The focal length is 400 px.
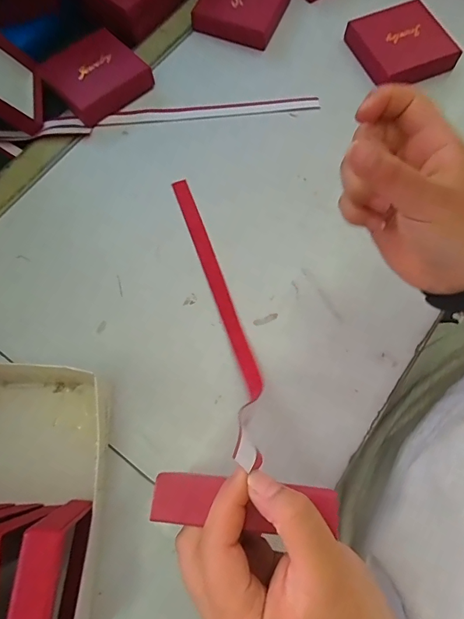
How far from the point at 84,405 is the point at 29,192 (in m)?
0.224

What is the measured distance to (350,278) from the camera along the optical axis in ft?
1.205

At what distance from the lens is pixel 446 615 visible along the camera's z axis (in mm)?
204

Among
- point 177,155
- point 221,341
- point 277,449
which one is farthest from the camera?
point 177,155

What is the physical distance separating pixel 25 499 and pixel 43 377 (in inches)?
3.70

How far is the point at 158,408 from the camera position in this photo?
0.337m

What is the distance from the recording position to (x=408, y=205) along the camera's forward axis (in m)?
0.221

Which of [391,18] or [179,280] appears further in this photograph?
[391,18]

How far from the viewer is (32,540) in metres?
0.216

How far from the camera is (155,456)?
32.3 cm

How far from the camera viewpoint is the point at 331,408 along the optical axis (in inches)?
12.99

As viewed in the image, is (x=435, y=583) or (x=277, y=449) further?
(x=277, y=449)

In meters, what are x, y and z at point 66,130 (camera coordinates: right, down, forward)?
(-0.176, -0.190, 0.430)

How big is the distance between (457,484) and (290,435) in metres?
0.118

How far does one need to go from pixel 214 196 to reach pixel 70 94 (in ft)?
0.623

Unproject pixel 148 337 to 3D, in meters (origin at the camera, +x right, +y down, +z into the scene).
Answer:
(-0.074, 0.025, 0.358)

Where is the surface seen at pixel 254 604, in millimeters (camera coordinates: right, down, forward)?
(9, 121, 166)

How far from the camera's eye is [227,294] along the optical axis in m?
0.369

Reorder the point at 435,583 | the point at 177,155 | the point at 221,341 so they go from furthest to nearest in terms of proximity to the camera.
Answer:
1. the point at 177,155
2. the point at 221,341
3. the point at 435,583

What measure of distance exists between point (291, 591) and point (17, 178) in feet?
1.395

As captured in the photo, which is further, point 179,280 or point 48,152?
point 48,152

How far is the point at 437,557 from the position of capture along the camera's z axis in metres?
0.223

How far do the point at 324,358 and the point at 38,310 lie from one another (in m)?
0.261
